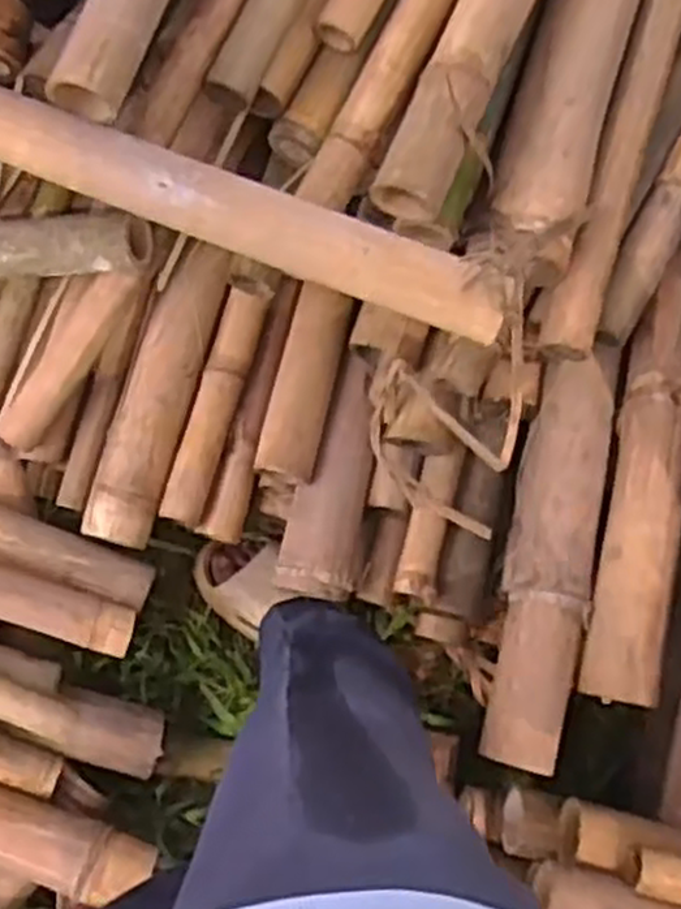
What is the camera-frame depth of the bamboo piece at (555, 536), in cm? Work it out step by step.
Opposite edges: (576, 360), (522, 770)
True span across the view: about 39.4 cm
Span in pixels = sqrt((576 - 522)^2 + (770 - 360)^2) = 414 px
Focal length: about 970 px
Distance = focal length * true span / span in pixels = 970 * 39.4 / 414 = 92.3 cm
